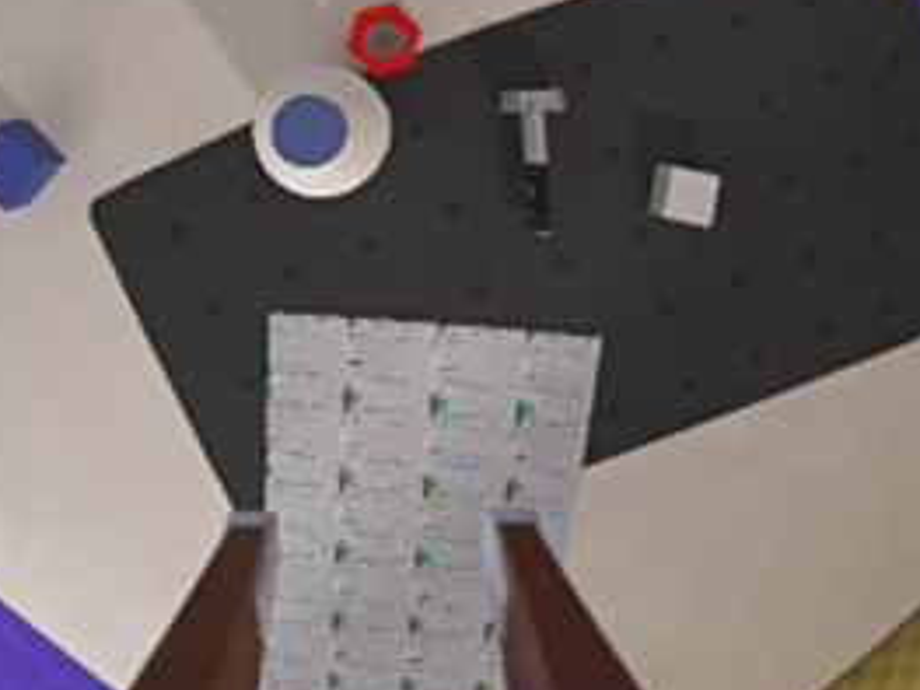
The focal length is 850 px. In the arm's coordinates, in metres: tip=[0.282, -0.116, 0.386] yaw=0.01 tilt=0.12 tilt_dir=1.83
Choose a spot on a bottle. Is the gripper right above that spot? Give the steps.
Bottle: at (323, 131)
Going straight down, the gripper lands at: (398, 210)
Error right in the picture ≈ -0.029 m
Error up in the picture ≈ 0.049 m
Picture right, in the arm's axes = (cos(yaw), sin(yaw)) = (cos(0.01), sin(0.01)) = (1.000, 0.010)
Picture up, in the arm's axes = (-sin(yaw), cos(yaw)) = (-0.010, 1.000)
Move = error right · picture right + error up · picture up = -0.029 · (1.000, 0.010) + 0.049 · (-0.010, 1.000) = (-0.029, 0.049) m
Goal = tip + move = (0.282, -0.116) + (-0.029, 0.049) = (0.253, -0.067) m
Distance to move = √((-0.029)² + 0.049²) = 0.057 m
Lined up (within 0.02 m)? 0.057 ≥ 0.02, so no
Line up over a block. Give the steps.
Block: at (683, 194)
Going straight down, the gripper lands at: (398, 210)
Error right in the picture ≈ 0.167 m
Error up in the picture ≈ 0.017 m
Picture right, in the arm's axes = (cos(yaw), sin(yaw)) = (cos(0.01), sin(0.01)) = (1.000, 0.010)
Picture up, in the arm's axes = (-sin(yaw), cos(yaw)) = (-0.010, 1.000)
Move = error right · picture right + error up · picture up = 0.167 · (1.000, 0.010) + 0.017 · (-0.010, 1.000) = (0.167, 0.019) m
Goal = tip + move = (0.282, -0.116) + (0.167, 0.019) = (0.449, -0.097) m
Distance to move = √(0.167² + 0.019²) = 0.168 m
Lined up already (within 0.02 m)? 0.168 ≥ 0.02, so no
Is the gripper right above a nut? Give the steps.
Nut: at (372, 19)
Going straight down, the gripper lands at: (398, 210)
Error right in the picture ≈ -0.014 m
Error up in the picture ≈ 0.114 m
Picture right, in the arm's axes = (cos(yaw), sin(yaw)) = (cos(0.01), sin(0.01)) = (1.000, 0.010)
Picture up, in the arm's axes = (-sin(yaw), cos(yaw)) = (-0.010, 1.000)
Move = error right · picture right + error up · picture up = -0.014 · (1.000, 0.010) + 0.114 · (-0.010, 1.000) = (-0.015, 0.114) m
Goal = tip + move = (0.282, -0.116) + (-0.015, 0.114) = (0.267, -0.002) m
Distance to move = √((-0.015)² + 0.114²) = 0.115 m
Lined up (within 0.02 m)? 0.115 ≥ 0.02, so no
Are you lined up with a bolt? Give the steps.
Bolt: at (533, 148)
Going straight down, the gripper lands at: (398, 210)
Error right in the picture ≈ 0.077 m
Error up in the picture ≈ 0.039 m
Picture right, in the arm's axes = (cos(yaw), sin(yaw)) = (cos(0.01), sin(0.01)) = (1.000, 0.010)
Picture up, in the arm's axes = (-sin(yaw), cos(yaw)) = (-0.010, 1.000)
Move = error right · picture right + error up · picture up = 0.077 · (1.000, 0.010) + 0.039 · (-0.010, 1.000) = (0.077, 0.040) m
Goal = tip + move = (0.282, -0.116) + (0.077, 0.040) = (0.359, -0.076) m
Distance to move = √(0.077² + 0.040²) = 0.087 m
Lined up (within 0.02 m)? 0.087 ≥ 0.02, so no
